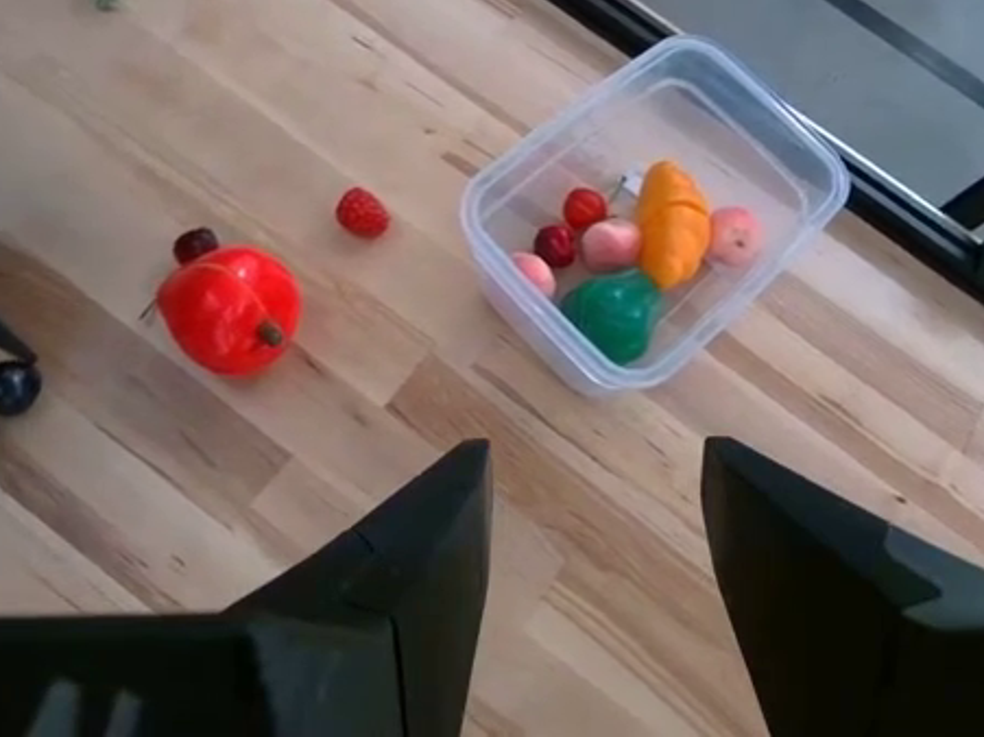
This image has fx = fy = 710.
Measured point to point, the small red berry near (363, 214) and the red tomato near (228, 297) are 0.089 m apart.
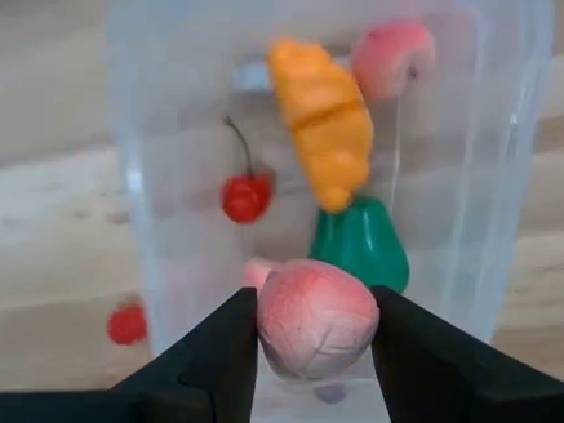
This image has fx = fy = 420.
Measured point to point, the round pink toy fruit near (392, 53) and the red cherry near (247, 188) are 0.085 m apart.
